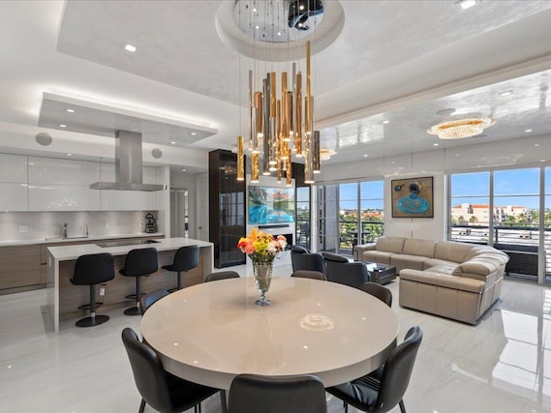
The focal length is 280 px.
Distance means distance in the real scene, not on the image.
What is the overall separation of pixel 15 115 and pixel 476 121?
7227 millimetres

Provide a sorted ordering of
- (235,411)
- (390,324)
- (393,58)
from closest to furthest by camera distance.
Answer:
(235,411) < (390,324) < (393,58)

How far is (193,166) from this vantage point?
23.8ft

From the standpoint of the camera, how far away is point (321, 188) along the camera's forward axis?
10.0 metres

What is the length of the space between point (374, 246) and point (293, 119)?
19.6ft

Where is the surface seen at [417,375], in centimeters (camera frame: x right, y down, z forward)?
(132, 157, 267)

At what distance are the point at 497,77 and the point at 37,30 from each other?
4.58 meters

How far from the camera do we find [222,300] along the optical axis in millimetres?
2310

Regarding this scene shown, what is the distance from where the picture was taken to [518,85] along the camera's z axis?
3335 mm

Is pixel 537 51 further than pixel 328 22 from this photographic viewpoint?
Yes

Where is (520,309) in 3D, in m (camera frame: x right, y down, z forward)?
(3.75, 1.57, 4.44)

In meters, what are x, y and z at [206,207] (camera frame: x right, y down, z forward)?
(-1.93, 0.03, 7.89)

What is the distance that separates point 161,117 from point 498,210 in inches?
295

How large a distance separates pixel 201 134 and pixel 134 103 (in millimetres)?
1240

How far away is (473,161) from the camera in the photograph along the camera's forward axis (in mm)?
6777

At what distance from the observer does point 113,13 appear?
194 centimetres

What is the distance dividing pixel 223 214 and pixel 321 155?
114 inches

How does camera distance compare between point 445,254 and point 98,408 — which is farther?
point 445,254

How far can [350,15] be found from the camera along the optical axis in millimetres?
2021

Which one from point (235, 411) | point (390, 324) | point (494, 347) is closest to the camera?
point (235, 411)

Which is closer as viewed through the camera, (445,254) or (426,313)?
(426,313)

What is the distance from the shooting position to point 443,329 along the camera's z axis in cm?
372

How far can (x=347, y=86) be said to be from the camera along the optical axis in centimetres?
368
